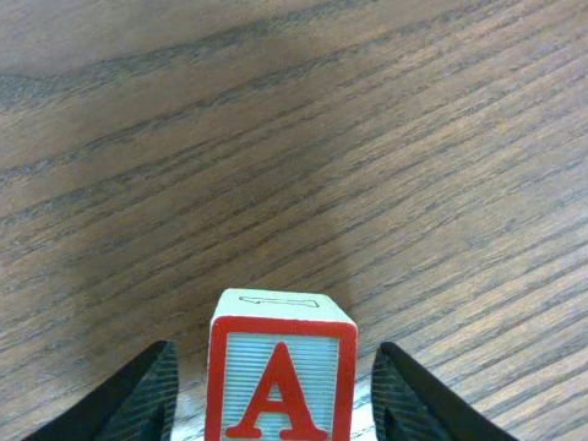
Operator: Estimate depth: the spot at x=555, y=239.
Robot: 0.118 metres
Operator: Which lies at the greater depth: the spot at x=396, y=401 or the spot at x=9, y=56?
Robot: the spot at x=9, y=56
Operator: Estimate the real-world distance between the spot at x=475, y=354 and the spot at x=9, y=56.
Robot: 0.152 metres
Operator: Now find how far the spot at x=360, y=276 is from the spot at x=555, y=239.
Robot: 0.058 metres
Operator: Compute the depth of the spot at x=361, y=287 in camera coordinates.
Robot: 0.112 metres
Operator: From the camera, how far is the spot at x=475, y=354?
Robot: 0.116 metres
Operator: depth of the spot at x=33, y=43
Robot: 0.102 metres
